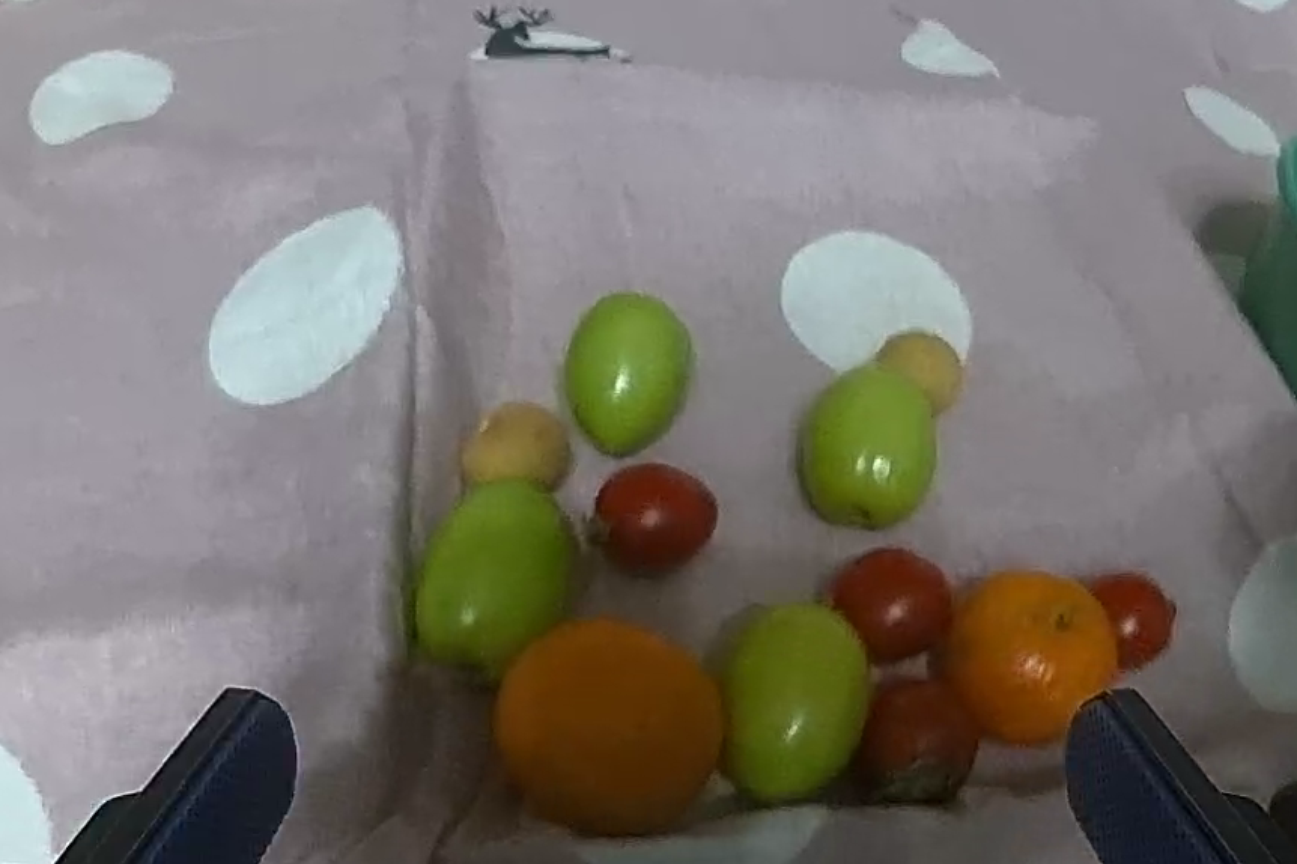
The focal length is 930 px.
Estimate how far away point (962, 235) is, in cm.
33.7
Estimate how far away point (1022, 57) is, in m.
0.454
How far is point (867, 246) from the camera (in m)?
0.329
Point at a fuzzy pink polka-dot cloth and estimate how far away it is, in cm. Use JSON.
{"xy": [178, 196], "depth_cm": 29.1}
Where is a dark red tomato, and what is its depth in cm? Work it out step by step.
Position in the image: (655, 515)
Edge pixels: (609, 559), (693, 475)
Size in pixels = √((693 − 609)² + (559 − 475)²) = 119 px
Actual size ≈ 2.9 cm
Depth = focal length × actual size ÷ size in pixels = 930 × 2.9 ÷ 119 = 22.7 cm
